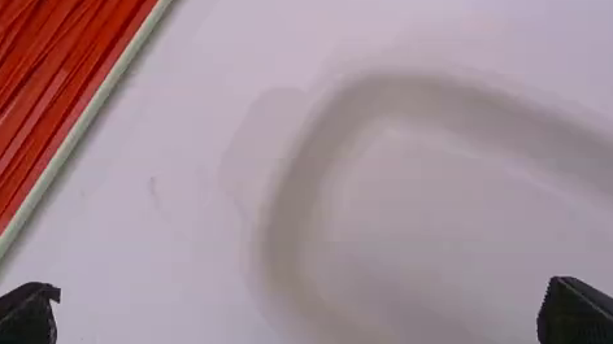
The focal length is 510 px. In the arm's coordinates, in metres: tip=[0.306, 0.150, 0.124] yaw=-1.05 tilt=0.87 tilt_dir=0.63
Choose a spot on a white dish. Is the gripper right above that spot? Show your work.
White dish: pixel (286, 195)
Where the gripper would land: (346, 328)
Gap right in the image: about -0.024 m
Gap up in the image: about 0.057 m
Image right, in the arm's axes = (cos(yaw), sin(yaw)) = (cos(-1.05), sin(-1.05)) = (0.498, -0.867)
Image up, in the arm's axes = (-sin(yaw), cos(yaw)) = (0.867, 0.498)
Move = gap right * image right + gap up * image up = -0.024 * (0.498, -0.867) + 0.057 * (0.867, 0.498) = (0.037, 0.049) m
Goal = tip + move = (0.306, 0.150) + (0.037, 0.049) = (0.343, 0.199) m
Length of the move = sqrt(0.037^2 + 0.049^2) = 0.061 m
Lined up (within 0.02 m)? 0.061 >= 0.02, so no
